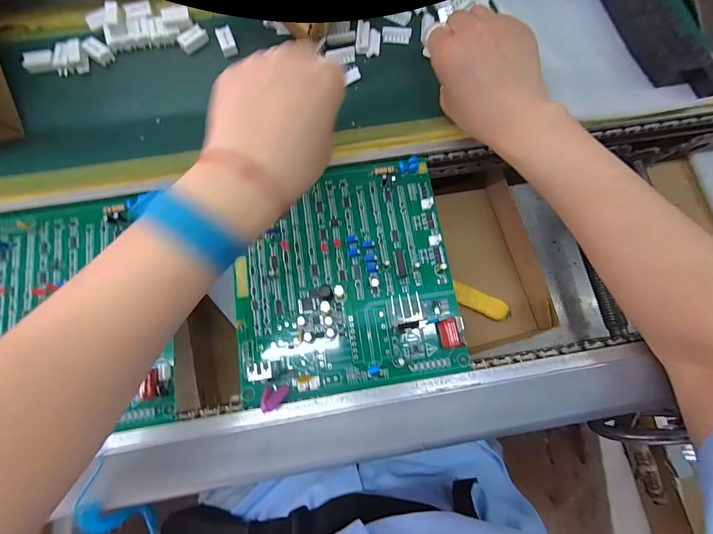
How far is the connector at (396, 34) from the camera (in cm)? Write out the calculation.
Opposite edges: (381, 34), (411, 36)
Physical size: about 2.8 cm
Apparent size = sqrt((411 - 381)^2 + (36 - 34)^2) = 30 px
Focal length: about 350 px
Depth = focal length * physical size / apparent size = 350 * 2.8 / 30 = 32.7 cm
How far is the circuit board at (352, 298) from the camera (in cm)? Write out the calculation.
Opposite edges: (234, 302), (448, 260)
Physical size: about 17.8 cm
Apparent size = sqrt((448 - 234)^2 + (302 - 260)^2) = 218 px
Depth = focal length * physical size / apparent size = 350 * 17.8 / 218 = 28.6 cm
